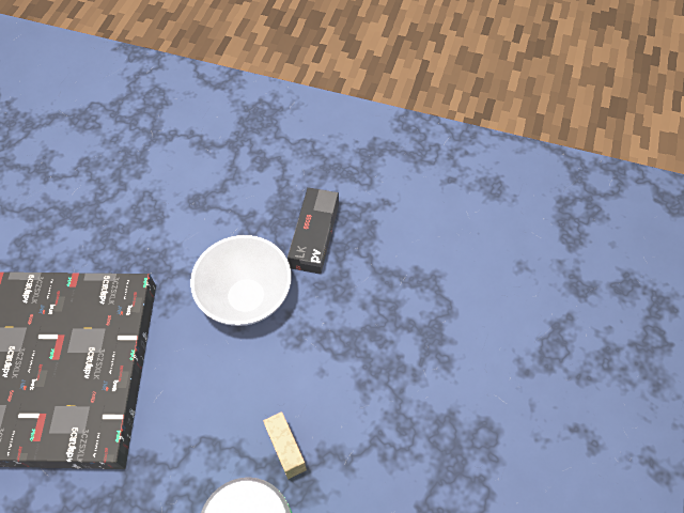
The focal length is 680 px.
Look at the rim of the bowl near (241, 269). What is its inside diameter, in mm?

98mm.

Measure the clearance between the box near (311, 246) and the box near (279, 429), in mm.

169mm.

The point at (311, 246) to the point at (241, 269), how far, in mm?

83mm.

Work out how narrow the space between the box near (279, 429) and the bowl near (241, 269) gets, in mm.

96mm.

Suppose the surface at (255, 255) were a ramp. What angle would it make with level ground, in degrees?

53°.

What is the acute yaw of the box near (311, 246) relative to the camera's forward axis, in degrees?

13°.

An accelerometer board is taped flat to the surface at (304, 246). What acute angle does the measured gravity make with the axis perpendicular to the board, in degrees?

0°.

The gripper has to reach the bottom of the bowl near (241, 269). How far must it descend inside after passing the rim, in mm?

41mm.

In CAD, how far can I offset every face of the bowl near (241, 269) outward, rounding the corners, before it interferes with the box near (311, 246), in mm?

10mm.

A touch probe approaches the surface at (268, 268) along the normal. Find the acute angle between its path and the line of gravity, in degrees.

48°.

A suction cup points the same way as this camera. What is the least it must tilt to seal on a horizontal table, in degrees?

29°.

